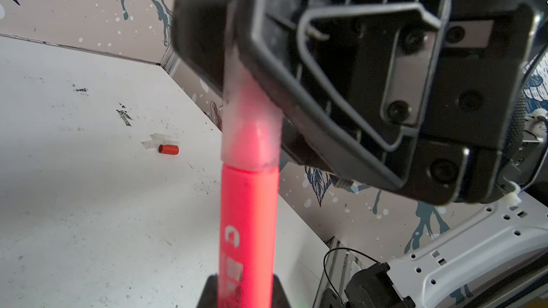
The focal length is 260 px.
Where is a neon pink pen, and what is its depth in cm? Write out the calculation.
Pixel: (249, 224)
Endpoints: (220, 210), (277, 211)
Size in the image = √((277 - 220)² + (211 - 210)²) = 57 px
Physical size ≈ 1.4 cm
Depth = focal length · physical size / size in the image = 260 · 1.4 / 57 = 6.4 cm
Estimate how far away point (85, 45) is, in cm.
66.2
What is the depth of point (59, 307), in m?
0.252
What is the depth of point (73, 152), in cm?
39.4
